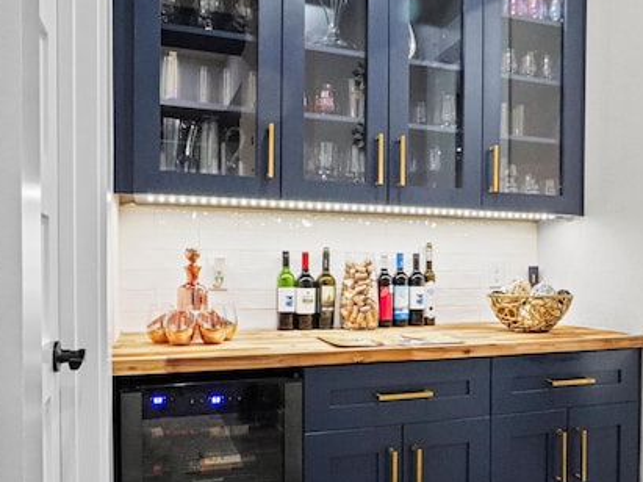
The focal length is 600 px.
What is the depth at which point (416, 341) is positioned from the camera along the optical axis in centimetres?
201

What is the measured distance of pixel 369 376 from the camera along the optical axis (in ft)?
6.02

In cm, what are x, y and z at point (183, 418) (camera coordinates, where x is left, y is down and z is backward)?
(39, 50, -168)

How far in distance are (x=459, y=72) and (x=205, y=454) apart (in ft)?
5.59

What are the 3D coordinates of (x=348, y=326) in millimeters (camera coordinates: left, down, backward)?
(-109, 347, -2391)

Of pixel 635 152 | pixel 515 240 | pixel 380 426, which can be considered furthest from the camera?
pixel 515 240

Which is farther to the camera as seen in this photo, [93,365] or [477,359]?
[477,359]

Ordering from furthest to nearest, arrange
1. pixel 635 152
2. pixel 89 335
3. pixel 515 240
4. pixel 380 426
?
pixel 515 240 → pixel 635 152 → pixel 380 426 → pixel 89 335

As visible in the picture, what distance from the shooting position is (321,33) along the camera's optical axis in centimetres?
223

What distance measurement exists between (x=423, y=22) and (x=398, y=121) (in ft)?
1.39

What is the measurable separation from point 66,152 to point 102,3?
427mm

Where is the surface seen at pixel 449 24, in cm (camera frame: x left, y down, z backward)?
(-51, -86, -239)

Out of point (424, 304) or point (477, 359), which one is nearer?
point (477, 359)

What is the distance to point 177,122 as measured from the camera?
2062 mm

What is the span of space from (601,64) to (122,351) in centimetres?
217

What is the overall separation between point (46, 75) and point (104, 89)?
0.39 m

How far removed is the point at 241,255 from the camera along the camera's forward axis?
239 cm

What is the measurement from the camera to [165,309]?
2252 millimetres

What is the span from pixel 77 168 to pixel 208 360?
621 mm

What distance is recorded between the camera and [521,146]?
97.7 inches

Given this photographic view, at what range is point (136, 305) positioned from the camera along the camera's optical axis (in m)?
2.26

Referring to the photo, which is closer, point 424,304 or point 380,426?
point 380,426

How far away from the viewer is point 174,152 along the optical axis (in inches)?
80.2
